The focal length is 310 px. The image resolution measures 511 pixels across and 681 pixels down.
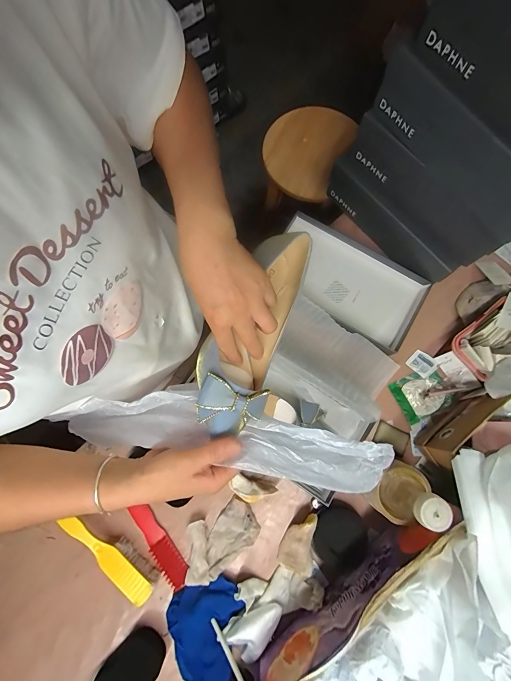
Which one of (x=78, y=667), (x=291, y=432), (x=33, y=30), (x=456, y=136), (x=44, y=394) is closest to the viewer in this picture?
(x=33, y=30)

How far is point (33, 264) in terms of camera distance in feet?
0.675

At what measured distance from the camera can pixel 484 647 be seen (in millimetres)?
346

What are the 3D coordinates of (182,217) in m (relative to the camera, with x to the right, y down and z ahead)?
(-0.071, -0.119, 0.300)

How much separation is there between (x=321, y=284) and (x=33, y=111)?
0.525 meters

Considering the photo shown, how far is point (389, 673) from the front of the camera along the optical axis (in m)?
0.361

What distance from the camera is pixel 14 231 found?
0.625ft

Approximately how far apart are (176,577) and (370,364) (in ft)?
1.653

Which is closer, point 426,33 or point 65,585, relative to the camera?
point 426,33

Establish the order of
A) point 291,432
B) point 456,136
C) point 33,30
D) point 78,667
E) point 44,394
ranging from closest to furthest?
point 33,30 → point 44,394 → point 291,432 → point 456,136 → point 78,667

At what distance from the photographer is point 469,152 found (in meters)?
0.413

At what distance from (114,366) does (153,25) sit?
11.88 inches

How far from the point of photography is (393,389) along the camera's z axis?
1.929ft

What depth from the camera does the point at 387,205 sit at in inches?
22.49

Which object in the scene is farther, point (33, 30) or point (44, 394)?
point (44, 394)

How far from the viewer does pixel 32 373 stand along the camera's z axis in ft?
0.732

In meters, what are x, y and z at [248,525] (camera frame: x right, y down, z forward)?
(-0.012, 0.315, 0.528)

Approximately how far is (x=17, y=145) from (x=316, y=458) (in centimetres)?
37.8

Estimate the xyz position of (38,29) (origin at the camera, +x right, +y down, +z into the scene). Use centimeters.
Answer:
(-12.6, -18.0, 17.9)

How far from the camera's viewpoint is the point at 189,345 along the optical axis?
17.46 inches

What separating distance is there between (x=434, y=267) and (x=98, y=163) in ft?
1.831

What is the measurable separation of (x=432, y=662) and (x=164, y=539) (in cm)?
40.3

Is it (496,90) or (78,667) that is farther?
(78,667)
